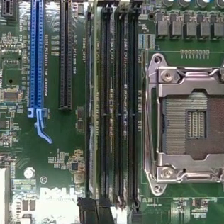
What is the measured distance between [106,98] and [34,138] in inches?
2.35

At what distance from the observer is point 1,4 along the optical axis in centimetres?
18.9

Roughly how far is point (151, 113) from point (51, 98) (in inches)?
2.92

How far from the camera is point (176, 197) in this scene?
213 mm

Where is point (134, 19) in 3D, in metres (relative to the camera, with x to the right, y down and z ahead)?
(0.016, -0.068, 0.205)

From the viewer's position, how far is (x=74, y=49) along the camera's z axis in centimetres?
20.2

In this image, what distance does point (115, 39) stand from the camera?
0.205 m

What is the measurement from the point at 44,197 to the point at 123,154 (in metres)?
0.066

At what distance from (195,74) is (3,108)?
0.142 meters

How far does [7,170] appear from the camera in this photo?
0.193 m

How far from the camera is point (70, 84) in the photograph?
20.0cm

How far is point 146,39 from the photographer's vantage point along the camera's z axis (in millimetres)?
209

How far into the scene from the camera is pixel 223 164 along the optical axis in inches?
8.39

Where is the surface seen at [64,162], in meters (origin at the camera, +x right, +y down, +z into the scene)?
(-0.034, 0.037, 0.201)
